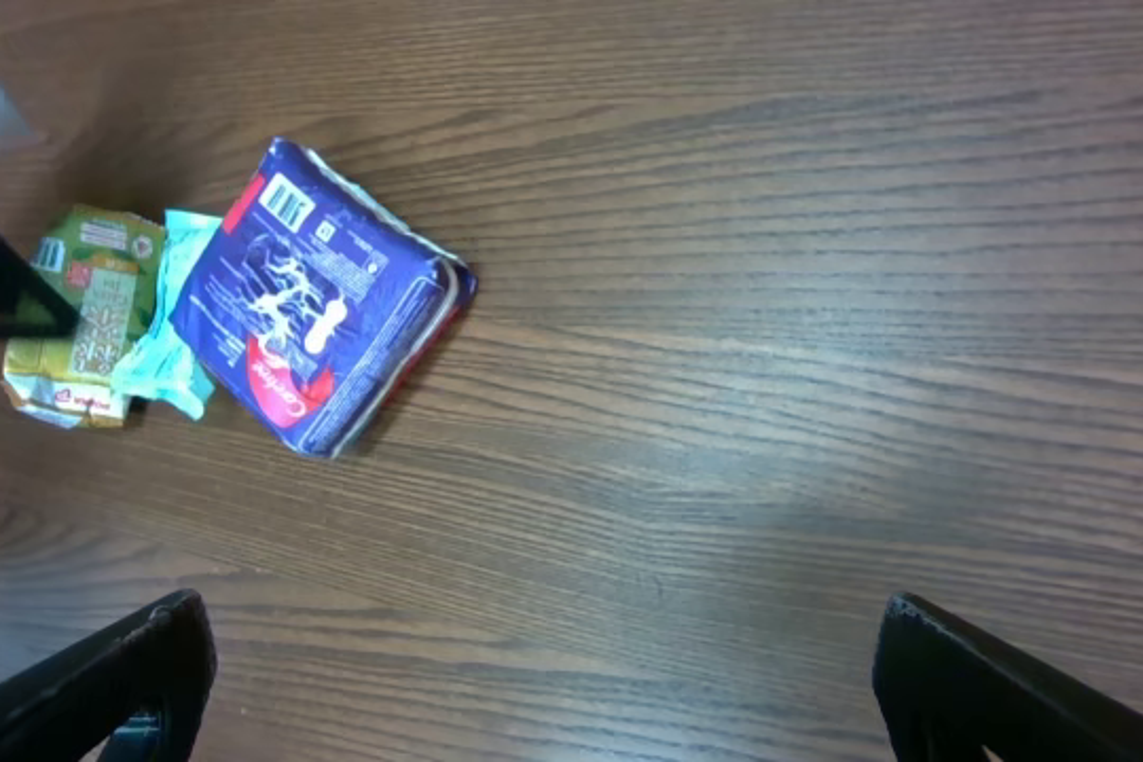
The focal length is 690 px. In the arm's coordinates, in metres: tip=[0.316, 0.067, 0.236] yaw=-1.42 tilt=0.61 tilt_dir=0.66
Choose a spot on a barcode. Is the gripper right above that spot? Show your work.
Barcode: pixel (288, 204)
Spot straight below the gripper: (710, 497)
Gap right in the image ≈ -0.204 m
Gap up in the image ≈ 0.148 m
Image right, in the arm's axes = (cos(yaw), sin(yaw)) = (cos(-1.42), sin(-1.42)) = (0.150, -0.989)
Image up, in the arm's axes = (-sin(yaw), cos(yaw)) = (0.989, 0.150)
Move = gap right * image right + gap up * image up = -0.204 * (0.150, -0.989) + 0.148 * (0.989, 0.150) = (0.116, 0.224) m
Goal = tip + move = (0.316, 0.067) + (0.116, 0.224) = (0.432, 0.291) m
Length of the move = sqrt(0.116^2 + 0.224^2) = 0.252 m
Lined up (within 0.02 m)? 0.252 >= 0.02, so no
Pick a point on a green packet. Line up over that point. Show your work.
Green packet: pixel (96, 257)
Spot straight below the gripper: (710, 497)
Gap right in the image ≈ -0.358 m
Gap up in the image ≈ 0.137 m
Image right, in the arm's axes = (cos(yaw), sin(yaw)) = (cos(-1.42), sin(-1.42)) = (0.150, -0.989)
Image up, in the arm's axes = (-sin(yaw), cos(yaw)) = (0.989, 0.150)
Move = gap right * image right + gap up * image up = -0.358 * (0.150, -0.989) + 0.137 * (0.989, 0.150) = (0.082, 0.375) m
Goal = tip + move = (0.316, 0.067) + (0.082, 0.375) = (0.398, 0.442) m
Length of the move = sqrt(0.082^2 + 0.375^2) = 0.384 m
Lined up already (within 0.02 m)? 0.384 >= 0.02, so no
